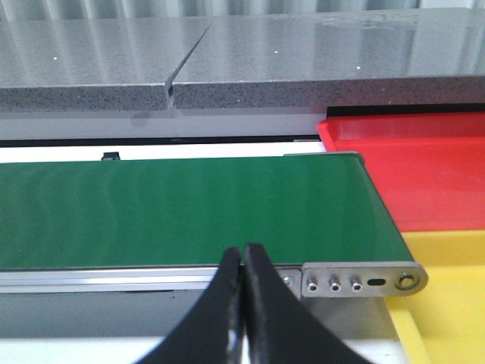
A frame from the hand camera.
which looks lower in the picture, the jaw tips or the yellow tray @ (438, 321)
The yellow tray @ (438, 321).
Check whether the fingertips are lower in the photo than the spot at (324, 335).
No.
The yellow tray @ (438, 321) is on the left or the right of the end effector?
Right.
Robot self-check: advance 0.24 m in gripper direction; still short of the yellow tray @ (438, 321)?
No.
